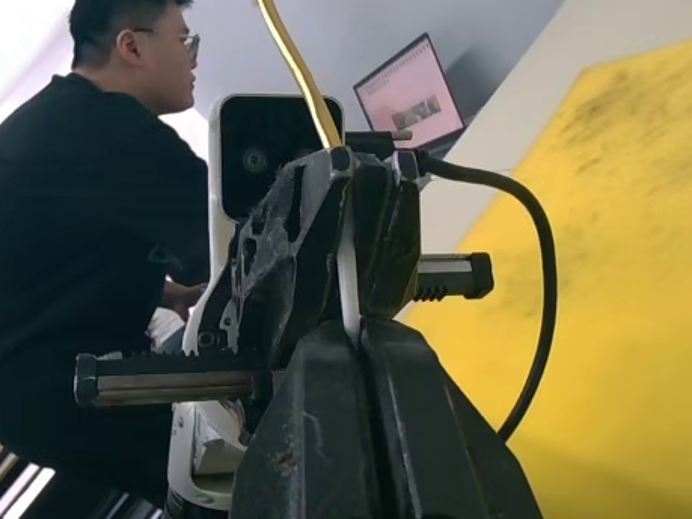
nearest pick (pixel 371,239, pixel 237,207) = pixel 371,239
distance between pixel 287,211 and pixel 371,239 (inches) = 0.7
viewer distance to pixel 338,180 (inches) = 3.5
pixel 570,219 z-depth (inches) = 17.9
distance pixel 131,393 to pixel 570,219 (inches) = 15.8
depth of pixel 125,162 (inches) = 34.6
